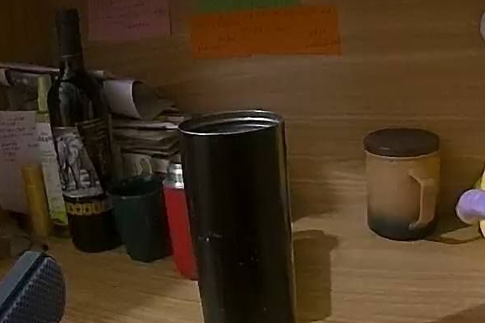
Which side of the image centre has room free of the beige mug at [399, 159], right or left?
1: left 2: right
1: left
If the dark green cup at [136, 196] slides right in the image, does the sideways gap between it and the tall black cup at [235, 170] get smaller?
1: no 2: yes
2: yes
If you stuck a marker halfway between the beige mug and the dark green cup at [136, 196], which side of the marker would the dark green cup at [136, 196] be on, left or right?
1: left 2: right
1: left
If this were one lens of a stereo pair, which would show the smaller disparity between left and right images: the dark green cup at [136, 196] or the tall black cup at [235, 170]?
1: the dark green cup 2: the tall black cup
1: the dark green cup
